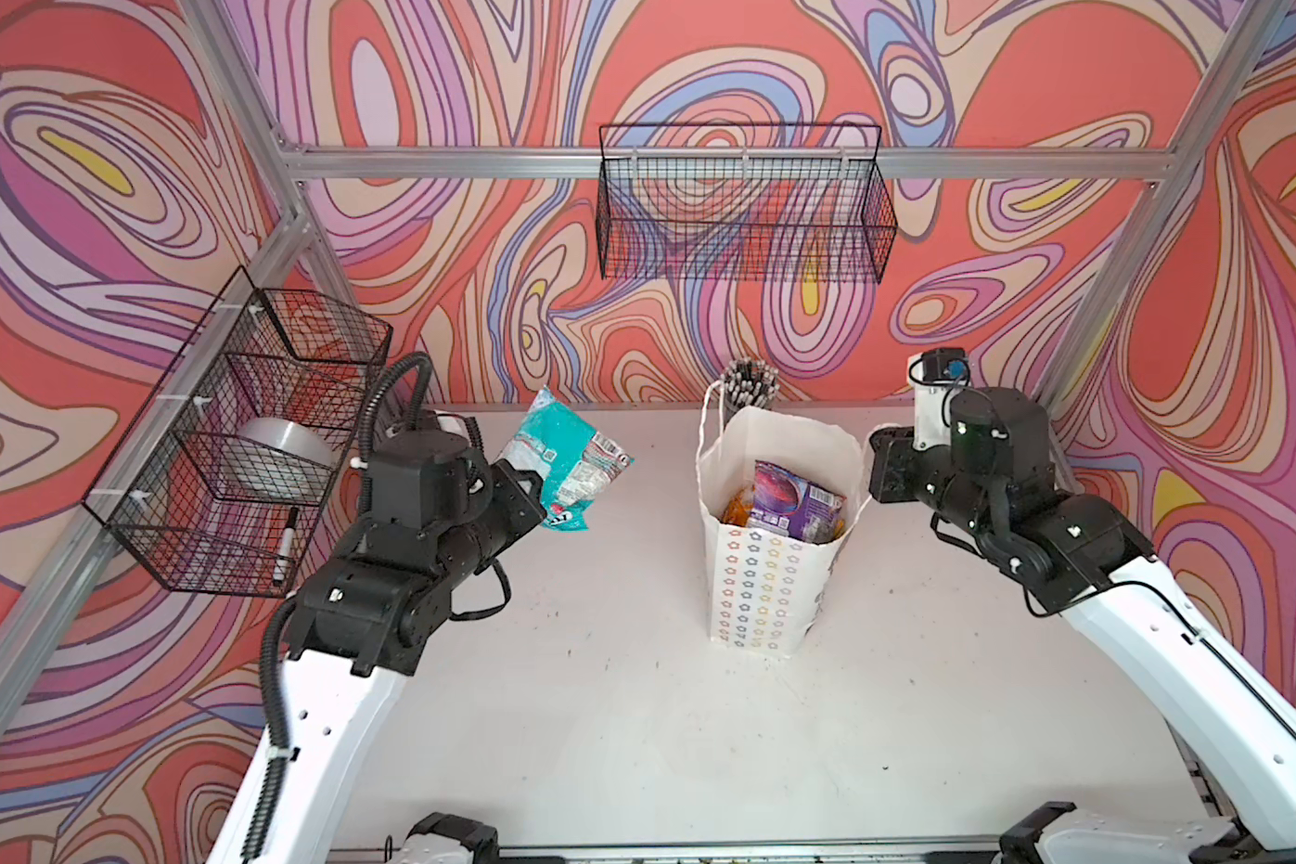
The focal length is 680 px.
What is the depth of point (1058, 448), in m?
1.246
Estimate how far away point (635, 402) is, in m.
1.280
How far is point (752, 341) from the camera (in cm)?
118.5
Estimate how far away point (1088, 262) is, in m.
1.072
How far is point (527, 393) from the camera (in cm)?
125.4
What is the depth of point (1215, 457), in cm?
86.6
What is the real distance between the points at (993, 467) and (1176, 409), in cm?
60.6
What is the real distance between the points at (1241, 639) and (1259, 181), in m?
0.553
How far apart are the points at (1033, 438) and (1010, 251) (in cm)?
67.7
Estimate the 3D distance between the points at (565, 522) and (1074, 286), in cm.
92.2
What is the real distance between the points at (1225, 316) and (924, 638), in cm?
55.8
